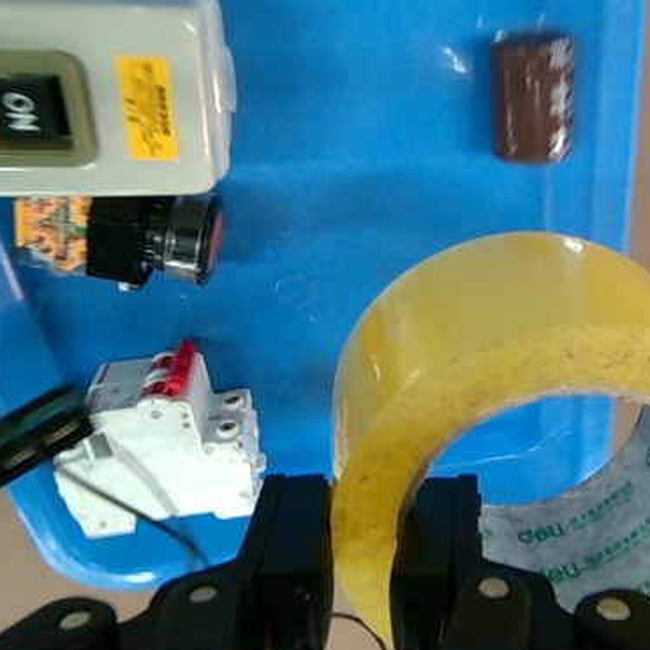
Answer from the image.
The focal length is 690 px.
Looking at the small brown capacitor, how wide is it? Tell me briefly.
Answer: About 2.7 centimeters across.
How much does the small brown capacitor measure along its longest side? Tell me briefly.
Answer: Around 4.6 centimeters, longest side.
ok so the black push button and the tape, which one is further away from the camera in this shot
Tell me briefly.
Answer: The black push button is further away.
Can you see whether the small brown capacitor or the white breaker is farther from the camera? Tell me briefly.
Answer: The white breaker is further.
